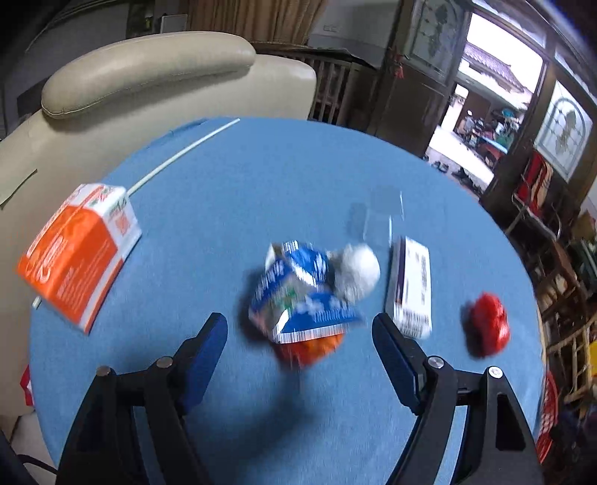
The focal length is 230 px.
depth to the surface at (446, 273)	26.2 centimeters
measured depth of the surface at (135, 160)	32.2 centimeters
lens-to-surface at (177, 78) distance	31.5 centimeters
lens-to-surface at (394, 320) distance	19.0 centimeters
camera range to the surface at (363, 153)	46.0 centimeters
